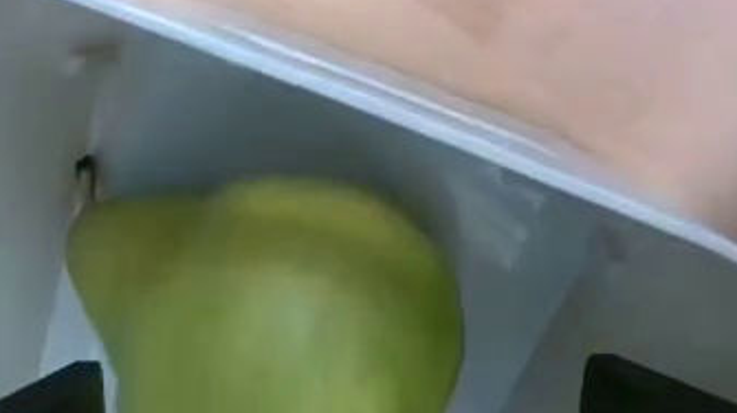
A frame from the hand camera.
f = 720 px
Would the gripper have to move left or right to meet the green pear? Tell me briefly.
Left, I think.
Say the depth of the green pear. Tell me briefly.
Close to 128 mm.
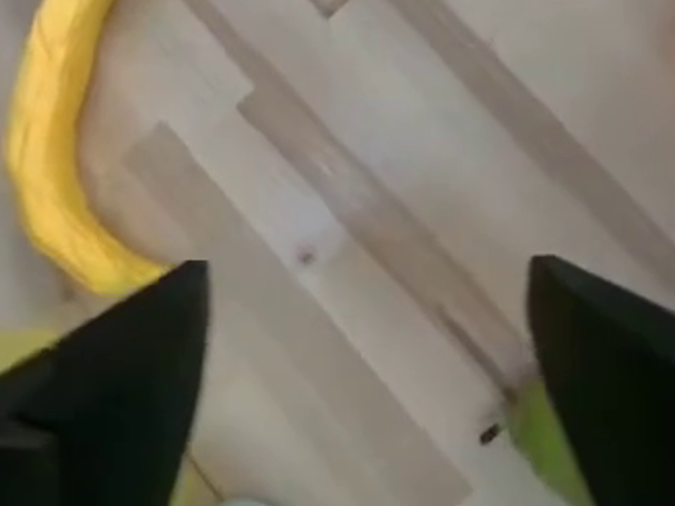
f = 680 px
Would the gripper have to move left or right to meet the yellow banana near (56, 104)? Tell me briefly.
Left, I think.
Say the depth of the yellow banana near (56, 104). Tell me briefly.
Close to 297 mm.
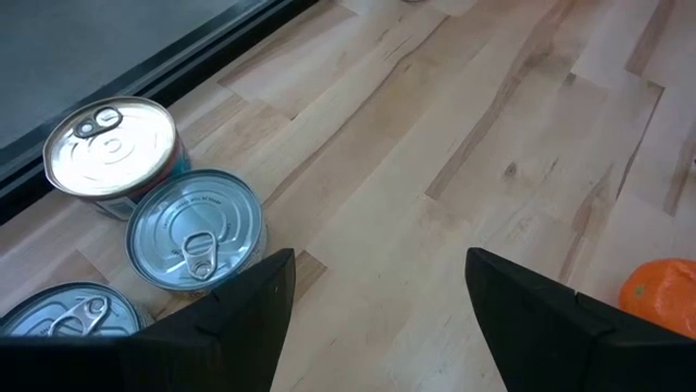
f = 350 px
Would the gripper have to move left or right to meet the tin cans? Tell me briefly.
Left, I think.
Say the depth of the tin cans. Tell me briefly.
Close to 227 mm.
